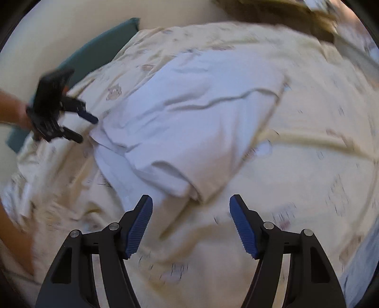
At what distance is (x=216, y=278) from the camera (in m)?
0.11

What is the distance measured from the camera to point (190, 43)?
38.0 cm

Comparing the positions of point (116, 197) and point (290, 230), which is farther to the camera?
point (116, 197)

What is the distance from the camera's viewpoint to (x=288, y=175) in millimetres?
133

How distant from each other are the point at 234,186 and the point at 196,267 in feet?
0.32

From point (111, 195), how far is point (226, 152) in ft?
0.56

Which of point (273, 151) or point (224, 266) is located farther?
point (273, 151)

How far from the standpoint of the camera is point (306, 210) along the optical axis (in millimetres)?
106

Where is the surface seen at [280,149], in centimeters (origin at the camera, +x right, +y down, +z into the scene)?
(10.9, -1.0, 15.0)

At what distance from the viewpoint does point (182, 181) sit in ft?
0.47

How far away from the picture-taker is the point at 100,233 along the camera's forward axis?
61mm

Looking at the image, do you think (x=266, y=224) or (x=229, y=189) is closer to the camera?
(x=266, y=224)

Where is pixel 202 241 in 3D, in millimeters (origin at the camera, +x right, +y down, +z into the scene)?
(14, 84, 130)

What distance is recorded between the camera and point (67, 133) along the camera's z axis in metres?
0.20

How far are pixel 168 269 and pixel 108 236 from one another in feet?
0.35

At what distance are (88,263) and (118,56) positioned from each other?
73.2cm

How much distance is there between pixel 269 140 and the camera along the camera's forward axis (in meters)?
0.16
